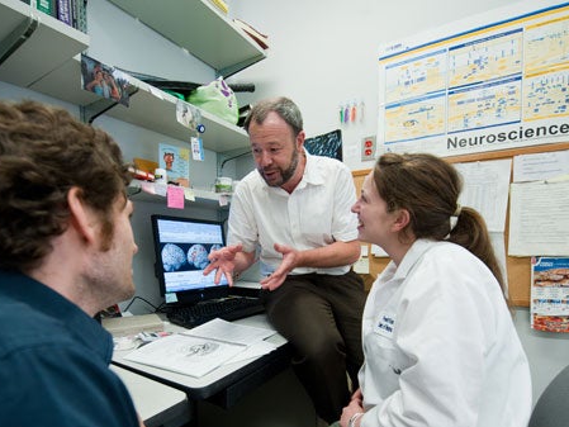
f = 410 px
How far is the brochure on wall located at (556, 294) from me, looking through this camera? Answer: Approximately 143 cm.
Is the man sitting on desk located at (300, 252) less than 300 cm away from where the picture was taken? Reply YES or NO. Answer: YES
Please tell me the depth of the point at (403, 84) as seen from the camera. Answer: 168 cm.
